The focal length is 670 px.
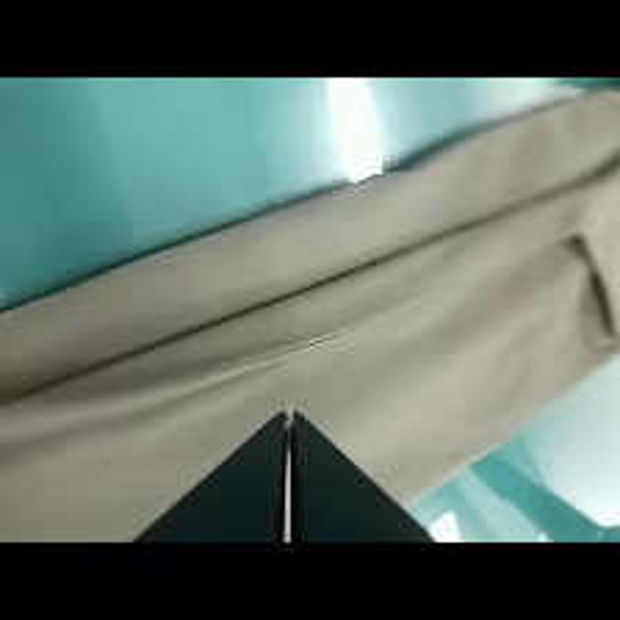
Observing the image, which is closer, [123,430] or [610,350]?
[123,430]

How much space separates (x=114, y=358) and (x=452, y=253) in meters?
0.195

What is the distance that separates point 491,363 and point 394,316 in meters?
0.085

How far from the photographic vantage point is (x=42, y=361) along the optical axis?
256 mm

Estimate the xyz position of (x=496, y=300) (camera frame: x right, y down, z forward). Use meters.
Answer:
(0.123, -0.012, 0.395)

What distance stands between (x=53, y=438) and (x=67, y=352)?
34 mm

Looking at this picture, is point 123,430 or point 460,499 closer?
point 123,430

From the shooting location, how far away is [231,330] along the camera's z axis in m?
0.298

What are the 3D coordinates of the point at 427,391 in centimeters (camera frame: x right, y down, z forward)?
(7.7, 3.9, 37.0)

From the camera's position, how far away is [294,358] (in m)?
0.319

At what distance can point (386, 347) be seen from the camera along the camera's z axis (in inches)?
13.76

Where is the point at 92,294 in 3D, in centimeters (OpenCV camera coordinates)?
(-7.8, -1.0, 26.3)

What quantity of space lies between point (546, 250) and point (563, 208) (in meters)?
0.027

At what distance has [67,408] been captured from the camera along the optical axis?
262 millimetres

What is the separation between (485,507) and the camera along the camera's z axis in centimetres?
41.0

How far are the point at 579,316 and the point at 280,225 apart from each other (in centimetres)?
24.1

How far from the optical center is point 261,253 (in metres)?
0.302

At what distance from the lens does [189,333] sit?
290 millimetres

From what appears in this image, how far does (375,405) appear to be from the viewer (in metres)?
0.350

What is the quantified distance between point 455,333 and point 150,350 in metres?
0.182
